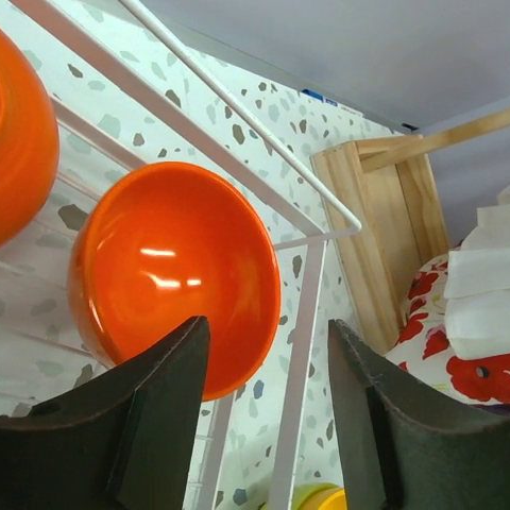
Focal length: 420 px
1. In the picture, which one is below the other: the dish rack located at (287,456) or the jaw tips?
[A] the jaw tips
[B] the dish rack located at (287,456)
[B]
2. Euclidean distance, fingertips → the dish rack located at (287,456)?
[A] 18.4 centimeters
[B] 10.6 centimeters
[B]
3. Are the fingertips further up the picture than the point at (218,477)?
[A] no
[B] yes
[B]
